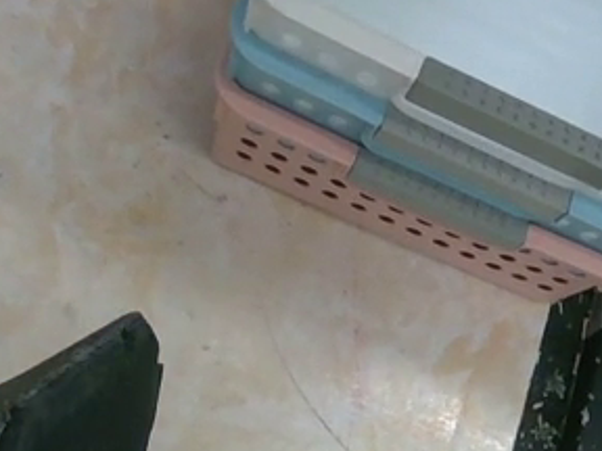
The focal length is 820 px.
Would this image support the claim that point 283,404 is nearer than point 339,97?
No

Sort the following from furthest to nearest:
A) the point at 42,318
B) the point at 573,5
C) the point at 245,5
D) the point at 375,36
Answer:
the point at 573,5
the point at 42,318
the point at 245,5
the point at 375,36

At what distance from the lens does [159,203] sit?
1.290ft

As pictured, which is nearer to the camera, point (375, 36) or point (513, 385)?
point (375, 36)

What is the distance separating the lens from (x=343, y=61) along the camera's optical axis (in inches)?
10.80

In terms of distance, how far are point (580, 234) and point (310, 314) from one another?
0.136 meters

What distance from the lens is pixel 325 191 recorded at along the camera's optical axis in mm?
386

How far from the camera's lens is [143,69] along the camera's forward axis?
0.414 metres

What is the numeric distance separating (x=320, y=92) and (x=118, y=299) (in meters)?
0.142

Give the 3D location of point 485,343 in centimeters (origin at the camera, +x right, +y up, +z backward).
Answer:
(9.4, -6.0, -40.8)

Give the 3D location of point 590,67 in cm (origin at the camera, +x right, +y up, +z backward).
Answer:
(14.2, 7.7, -38.7)

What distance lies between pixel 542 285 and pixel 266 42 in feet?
0.630

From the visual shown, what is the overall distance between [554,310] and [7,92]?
11.60 inches

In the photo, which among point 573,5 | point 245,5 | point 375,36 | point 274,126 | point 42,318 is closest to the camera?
point 375,36

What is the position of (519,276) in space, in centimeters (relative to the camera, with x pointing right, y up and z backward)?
(10.8, -2.5, -39.3)

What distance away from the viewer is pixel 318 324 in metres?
0.391

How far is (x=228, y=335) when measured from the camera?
0.379 meters

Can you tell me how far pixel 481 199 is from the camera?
1.060ft

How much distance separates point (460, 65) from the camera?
37.0 cm

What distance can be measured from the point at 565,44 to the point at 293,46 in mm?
172

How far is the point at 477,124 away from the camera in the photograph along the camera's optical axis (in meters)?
0.269

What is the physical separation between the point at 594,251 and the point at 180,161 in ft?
0.650

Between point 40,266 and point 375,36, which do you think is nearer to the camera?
point 375,36
